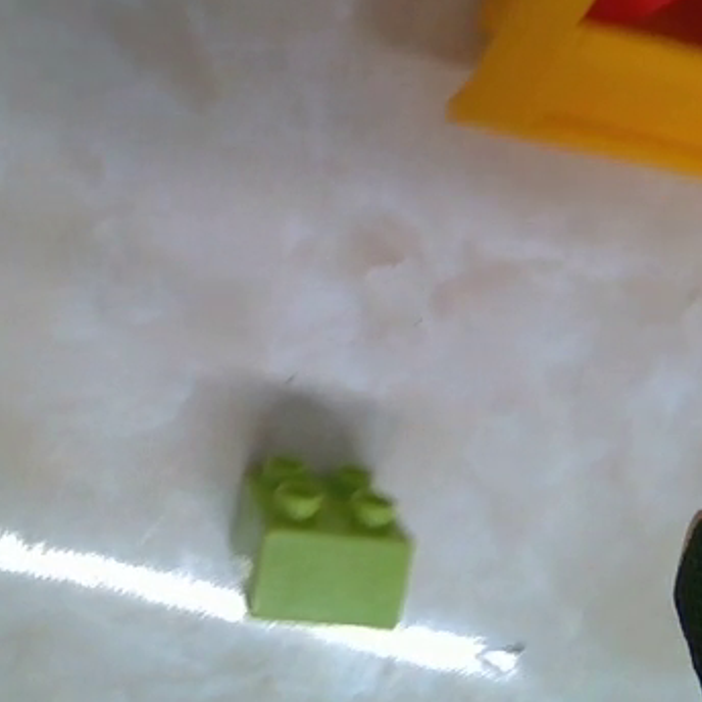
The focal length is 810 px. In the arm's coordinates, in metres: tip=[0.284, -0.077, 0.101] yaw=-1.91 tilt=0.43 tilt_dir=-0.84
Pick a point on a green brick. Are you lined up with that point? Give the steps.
Green brick: pixel (327, 547)
Spot straight below the gripper: (208, 369)
Error right in the image ≈ 0.020 m
Error up in the image ≈ -0.029 m
Image right, in the arm's axes = (cos(yaw), sin(yaw)) = (cos(-1.91), sin(-1.91)) = (-0.333, -0.943)
Image up, in the arm's axes = (-sin(yaw), cos(yaw)) = (0.943, -0.333)
Move = error right × image right + error up × image up = 0.020 × (-0.333, -0.943) + (-0.029) × (0.943, -0.333) = (-0.034, -0.009) m
Target = tip + move = (0.284, -0.077) + (-0.034, -0.009) = (0.250, -0.086) m
Length of the move = √((-0.034)² + (-0.009)²) = 0.035 m
Lined up (within 0.02 m)? 0.035 ≥ 0.02, so no
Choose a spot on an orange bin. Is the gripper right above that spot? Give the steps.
Orange bin: pixel (670, 113)
Spot straight below the gripper: (208, 369)
Error right in the image ≈ 0.084 m
Error up in the image ≈ 0.056 m
Image right, in the arm's axes = (cos(yaw), sin(yaw)) = (cos(-1.91), sin(-1.91)) = (-0.333, -0.943)
Image up, in the arm's axes = (-sin(yaw), cos(yaw)) = (0.943, -0.333)
Move = error right × image right + error up × image up = 0.084 × (-0.333, -0.943) + 0.056 × (0.943, -0.333) = (0.025, -0.098) m
Target = tip + move = (0.284, -0.077) + (0.025, -0.098) = (0.309, -0.175) m
Length of the move = √(0.025² + (-0.098)²) = 0.101 m
Lined up (within 0.02 m)? 0.101 ≥ 0.02, so no
